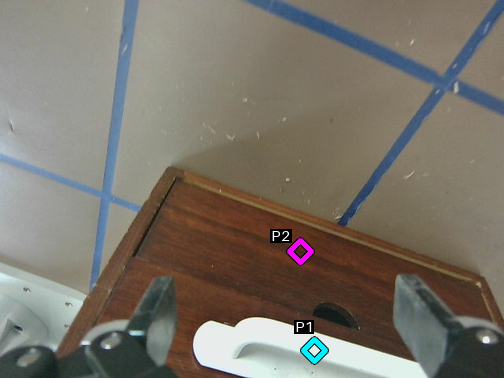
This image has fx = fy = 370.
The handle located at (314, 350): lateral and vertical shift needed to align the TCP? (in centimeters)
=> The end effector points straight at the handle located at (314, 350) after shifting 2.2 centimetres right and 7.5 centimetres down.
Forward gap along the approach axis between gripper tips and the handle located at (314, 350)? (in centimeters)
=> Ignoring sideways offset, the handle located at (314, 350) is ahead of the fingertips along the tool axis by 5.5 centimetres.
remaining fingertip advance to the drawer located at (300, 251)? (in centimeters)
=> The approach-axis offset between the TCP and the drawer located at (300, 251) is 16.1 centimetres.
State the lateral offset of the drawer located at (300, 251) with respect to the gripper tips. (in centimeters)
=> To be in line with the drawer located at (300, 251), the fingertips should slide 2.2 centimetres right.
